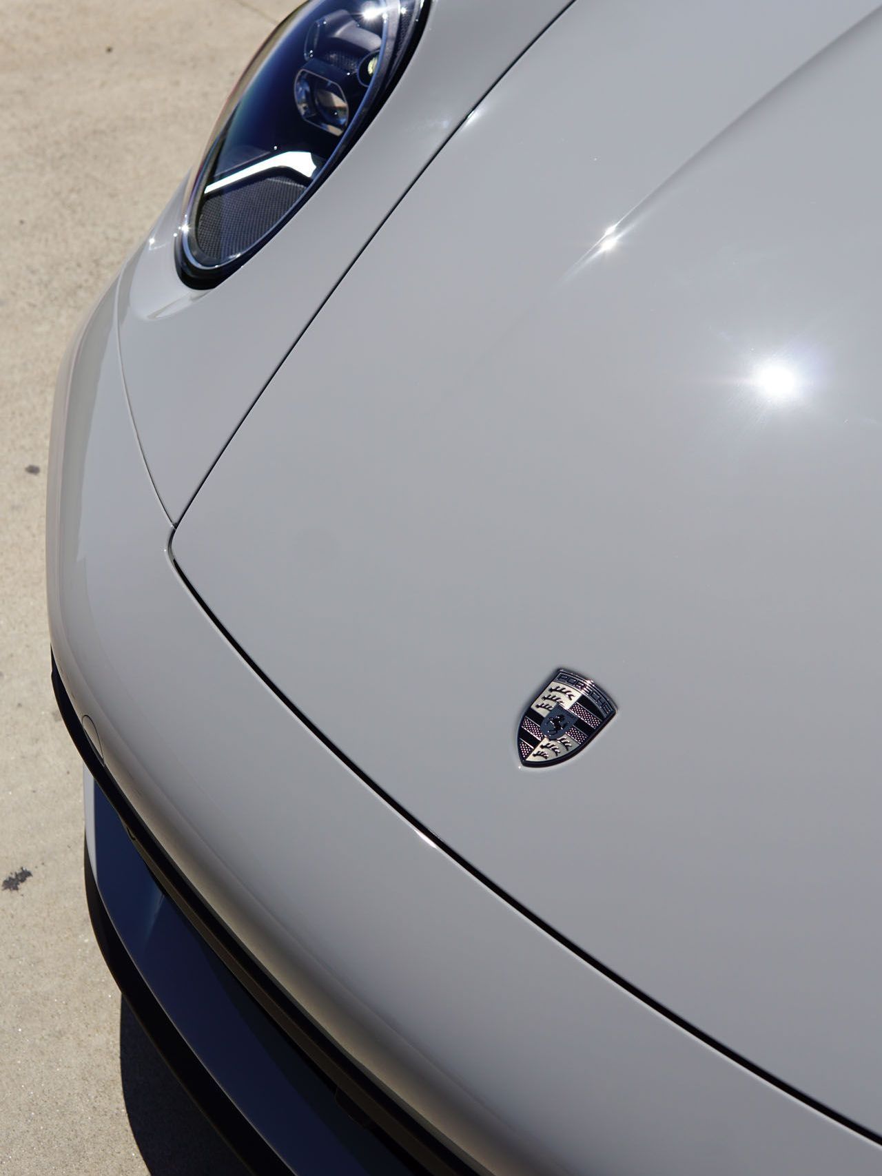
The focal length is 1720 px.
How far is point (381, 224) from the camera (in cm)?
111.2
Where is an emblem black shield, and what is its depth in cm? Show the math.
Position in the image: (562, 720)
Endpoints: (521, 762), (597, 683)
Size in the image = sqrt((597 - 521)**2 + (762 - 683)**2) = 110 px
True size ~ 6.0 cm
Distance from the camera = focal length * true size / size in the image = 1720 * 6.0 / 110 = 93.8 cm
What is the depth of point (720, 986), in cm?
88.3
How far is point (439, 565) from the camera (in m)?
0.99
